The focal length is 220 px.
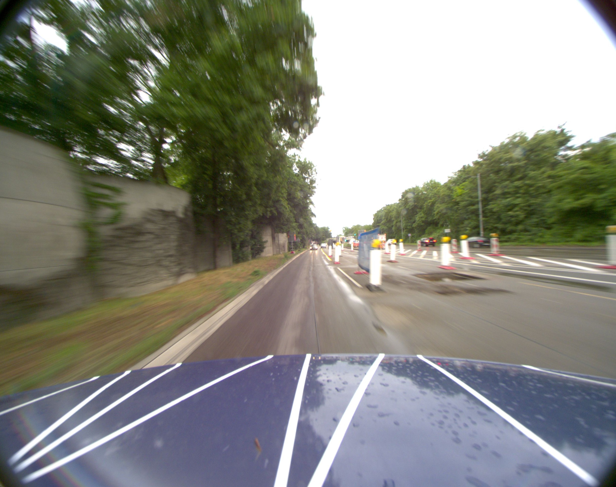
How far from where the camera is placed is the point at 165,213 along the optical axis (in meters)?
8.93

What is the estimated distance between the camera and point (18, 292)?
15.0ft

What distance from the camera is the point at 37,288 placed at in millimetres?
4893

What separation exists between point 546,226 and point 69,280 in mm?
37163

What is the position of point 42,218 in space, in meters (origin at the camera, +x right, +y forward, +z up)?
(-6.25, 5.07, 0.65)

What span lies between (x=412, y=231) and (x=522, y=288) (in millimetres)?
58215

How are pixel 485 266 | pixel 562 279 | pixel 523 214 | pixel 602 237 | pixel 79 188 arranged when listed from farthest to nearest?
pixel 523 214 > pixel 602 237 > pixel 485 266 > pixel 562 279 > pixel 79 188

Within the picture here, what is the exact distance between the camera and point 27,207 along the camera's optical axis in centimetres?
481

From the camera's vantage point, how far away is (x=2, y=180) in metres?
4.46

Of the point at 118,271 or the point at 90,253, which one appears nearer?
the point at 90,253

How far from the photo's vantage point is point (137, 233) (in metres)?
8.04

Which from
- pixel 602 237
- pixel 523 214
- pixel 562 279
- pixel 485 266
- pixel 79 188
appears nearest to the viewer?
pixel 79 188

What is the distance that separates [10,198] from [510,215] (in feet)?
126

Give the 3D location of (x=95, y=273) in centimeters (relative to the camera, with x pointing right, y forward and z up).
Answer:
(-677, 685, -87)

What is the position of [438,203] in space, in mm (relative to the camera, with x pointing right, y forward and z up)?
(29194, 48994, 9673)

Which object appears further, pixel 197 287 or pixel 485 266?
pixel 485 266

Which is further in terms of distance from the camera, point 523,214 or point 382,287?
point 523,214

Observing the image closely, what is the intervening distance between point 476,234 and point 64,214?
1607 inches

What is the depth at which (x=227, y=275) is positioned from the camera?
1116 cm

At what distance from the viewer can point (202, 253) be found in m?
15.5

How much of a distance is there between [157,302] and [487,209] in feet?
136

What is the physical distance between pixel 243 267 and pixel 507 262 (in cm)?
1590

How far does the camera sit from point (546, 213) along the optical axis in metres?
23.0
